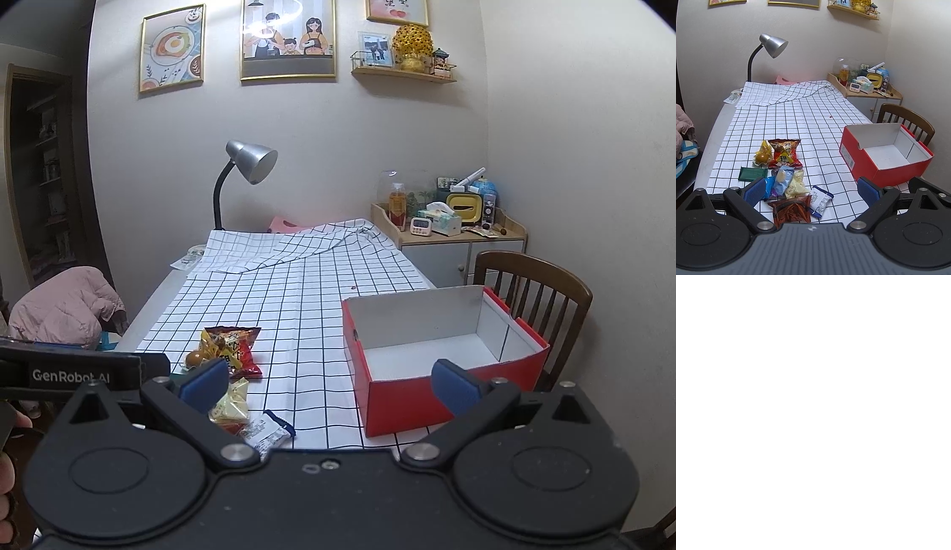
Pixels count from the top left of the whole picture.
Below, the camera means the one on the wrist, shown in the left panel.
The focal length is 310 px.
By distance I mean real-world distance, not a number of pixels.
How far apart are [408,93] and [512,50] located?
0.550 meters

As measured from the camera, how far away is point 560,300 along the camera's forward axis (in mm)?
869

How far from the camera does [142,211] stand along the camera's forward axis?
1178 mm

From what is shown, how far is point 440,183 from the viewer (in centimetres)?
131.4

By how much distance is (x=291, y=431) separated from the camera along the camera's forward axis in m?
0.396

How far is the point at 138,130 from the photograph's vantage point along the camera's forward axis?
102.6 centimetres

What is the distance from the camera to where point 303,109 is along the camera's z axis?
44.42 inches

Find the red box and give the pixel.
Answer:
(440, 351)

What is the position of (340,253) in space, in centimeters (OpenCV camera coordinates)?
(3.1, -12.0, 106.3)

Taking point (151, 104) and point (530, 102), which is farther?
point (151, 104)

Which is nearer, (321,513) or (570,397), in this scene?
(321,513)

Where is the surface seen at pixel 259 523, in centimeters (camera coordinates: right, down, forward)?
(-1.1, 3.7, 3.8)

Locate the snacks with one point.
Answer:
[233, 373]

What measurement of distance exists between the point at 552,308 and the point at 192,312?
3.761 ft

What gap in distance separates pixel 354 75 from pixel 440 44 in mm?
462

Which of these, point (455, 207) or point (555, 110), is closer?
point (555, 110)

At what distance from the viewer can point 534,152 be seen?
991 millimetres

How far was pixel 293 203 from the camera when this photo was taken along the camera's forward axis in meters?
1.286

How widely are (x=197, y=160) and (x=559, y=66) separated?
1480 millimetres
